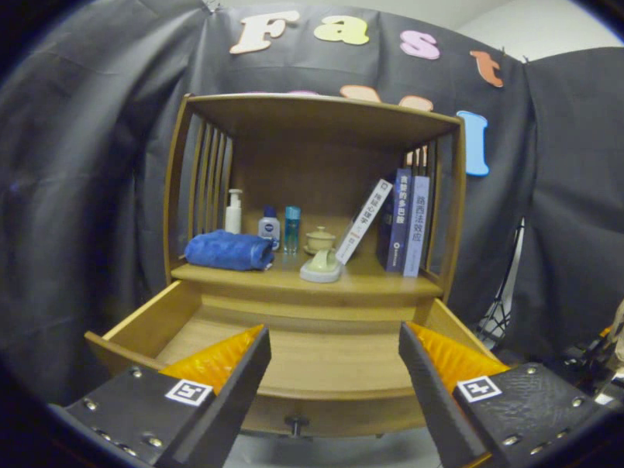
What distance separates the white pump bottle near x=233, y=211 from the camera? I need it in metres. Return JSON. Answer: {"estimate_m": 0.661}
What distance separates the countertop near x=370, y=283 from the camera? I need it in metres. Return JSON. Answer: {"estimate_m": 0.476}
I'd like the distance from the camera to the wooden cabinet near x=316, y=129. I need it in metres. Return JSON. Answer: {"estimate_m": 0.580}
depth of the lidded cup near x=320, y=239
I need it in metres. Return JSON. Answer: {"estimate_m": 0.663}
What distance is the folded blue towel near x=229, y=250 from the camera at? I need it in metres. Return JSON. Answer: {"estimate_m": 0.480}
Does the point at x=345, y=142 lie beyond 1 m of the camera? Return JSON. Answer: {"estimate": false}
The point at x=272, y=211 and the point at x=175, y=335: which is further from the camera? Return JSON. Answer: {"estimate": "point at x=272, y=211"}
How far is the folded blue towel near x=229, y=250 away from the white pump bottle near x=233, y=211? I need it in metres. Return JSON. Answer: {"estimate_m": 0.214}
